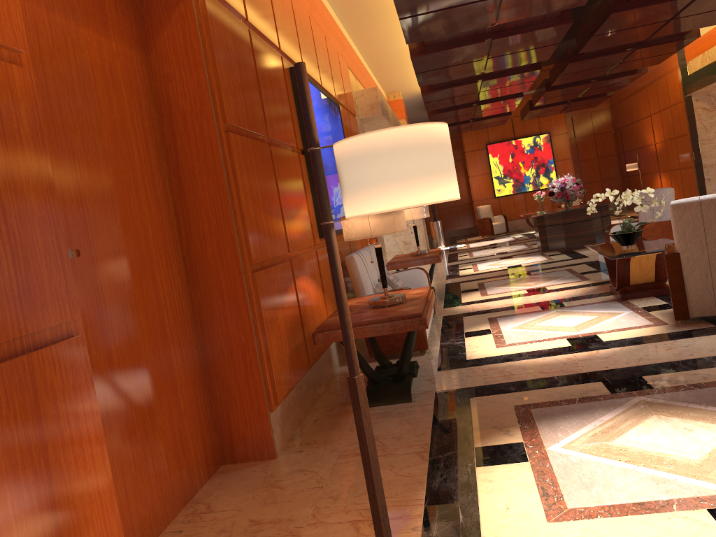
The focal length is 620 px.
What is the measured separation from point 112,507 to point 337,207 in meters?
4.31

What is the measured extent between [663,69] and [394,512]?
53.3ft

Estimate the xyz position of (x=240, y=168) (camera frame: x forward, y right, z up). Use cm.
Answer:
(354, -67, 43)

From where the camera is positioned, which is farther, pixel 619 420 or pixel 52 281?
pixel 619 420

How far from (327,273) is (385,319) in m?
1.55

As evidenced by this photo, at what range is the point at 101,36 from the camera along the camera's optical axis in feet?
9.81

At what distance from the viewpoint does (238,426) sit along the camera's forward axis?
11.4ft

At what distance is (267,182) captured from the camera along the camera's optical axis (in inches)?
158

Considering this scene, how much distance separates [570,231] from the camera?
11.2m

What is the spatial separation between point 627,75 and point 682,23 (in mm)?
4299

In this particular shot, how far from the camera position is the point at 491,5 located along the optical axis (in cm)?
679

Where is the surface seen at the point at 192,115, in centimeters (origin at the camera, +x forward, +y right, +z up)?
(340, -91, 70)

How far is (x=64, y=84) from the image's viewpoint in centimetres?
263

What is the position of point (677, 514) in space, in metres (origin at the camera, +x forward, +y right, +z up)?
(2.21, 1.14, -0.97)

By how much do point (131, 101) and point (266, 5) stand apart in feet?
6.55

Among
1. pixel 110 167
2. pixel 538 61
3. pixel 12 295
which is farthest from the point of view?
pixel 538 61

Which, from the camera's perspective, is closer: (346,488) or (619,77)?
(346,488)

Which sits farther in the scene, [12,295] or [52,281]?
[52,281]

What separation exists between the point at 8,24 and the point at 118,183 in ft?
3.99

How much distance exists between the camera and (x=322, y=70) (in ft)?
22.2

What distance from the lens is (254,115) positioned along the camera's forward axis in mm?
3970

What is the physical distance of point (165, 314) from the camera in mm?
3155

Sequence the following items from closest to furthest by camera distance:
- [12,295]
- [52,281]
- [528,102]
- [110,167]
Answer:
[12,295] < [52,281] < [110,167] < [528,102]
